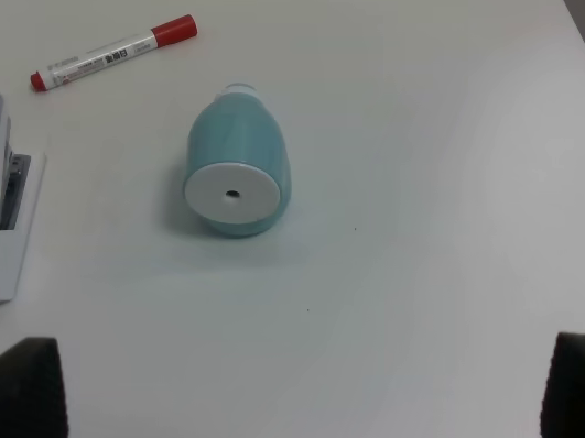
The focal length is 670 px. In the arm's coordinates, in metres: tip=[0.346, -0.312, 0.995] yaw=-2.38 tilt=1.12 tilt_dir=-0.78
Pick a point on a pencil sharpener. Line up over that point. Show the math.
Pencil sharpener: pixel (235, 167)
Where the gripper would land: below the image
Gap right in the image ≈ -0.037 m
Gap up in the image ≈ 0.223 m
Image right, in the arm's axes = (cos(yaw), sin(yaw)) = (cos(-2.38), sin(-2.38)) = (-0.724, -0.690)
Image up, in the arm's axes = (-sin(yaw), cos(yaw)) = (0.690, -0.724)
Move = gap right * image right + gap up * image up = -0.037 * (-0.724, -0.690) + 0.223 * (0.690, -0.724) = (0.181, -0.136) m
Goal = tip + move = (0.346, -0.312) + (0.181, -0.136) = (0.527, -0.448) m
Length of the move = sqrt(0.181^2 + (-0.136)^2) = 0.226 m
Lined up already (within 0.02 m)? 0.226 >= 0.02, so no
